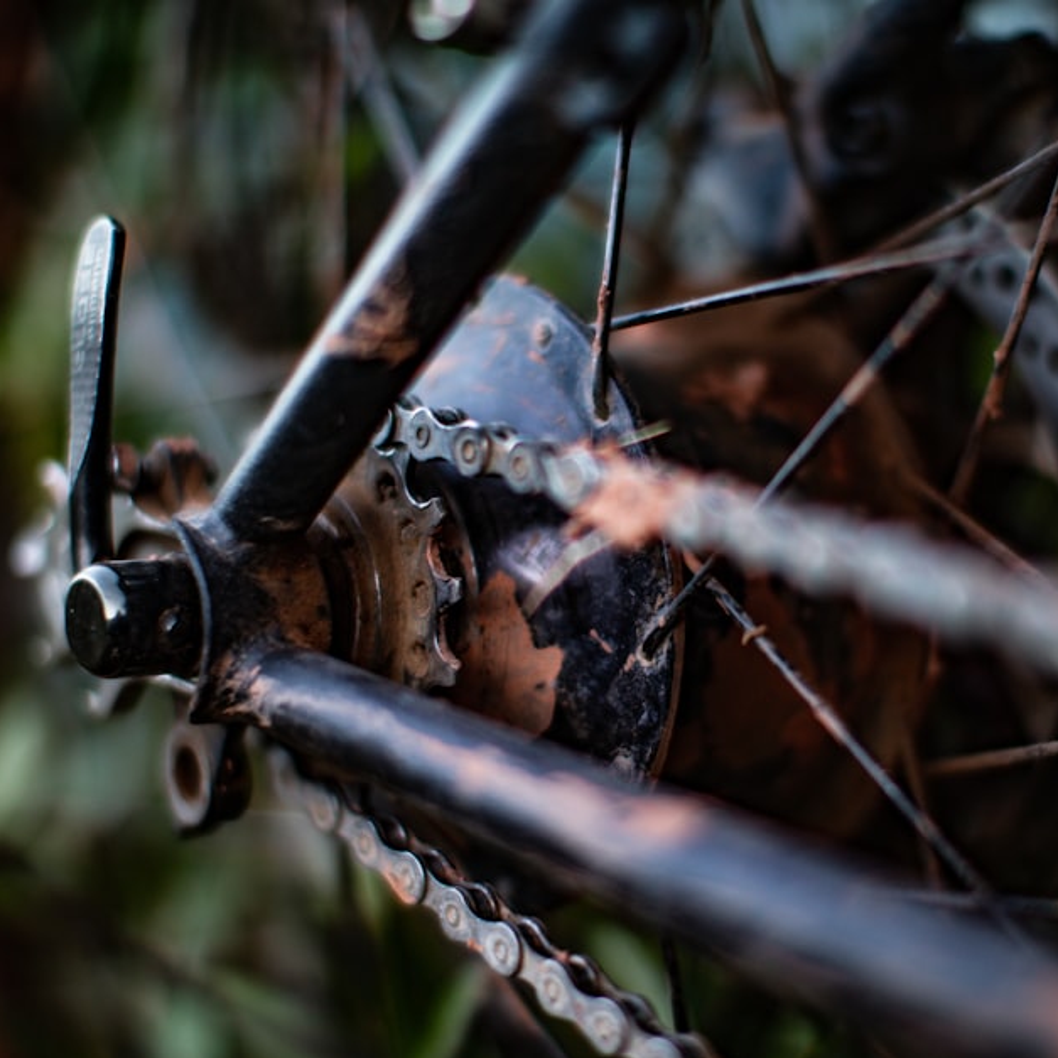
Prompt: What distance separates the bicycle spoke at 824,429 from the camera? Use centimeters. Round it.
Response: 50 centimeters.

